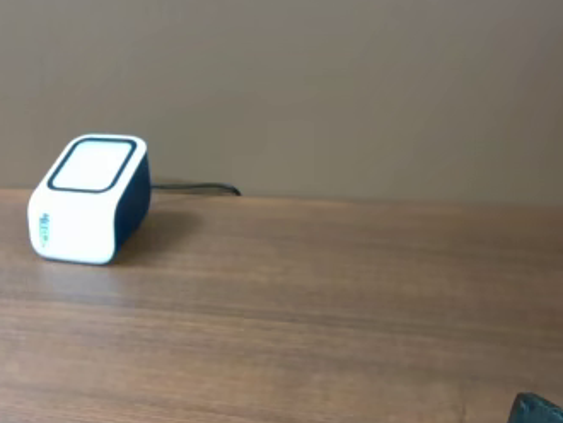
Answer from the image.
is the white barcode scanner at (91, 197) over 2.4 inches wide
Yes.
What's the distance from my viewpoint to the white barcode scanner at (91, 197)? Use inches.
19.7 inches.
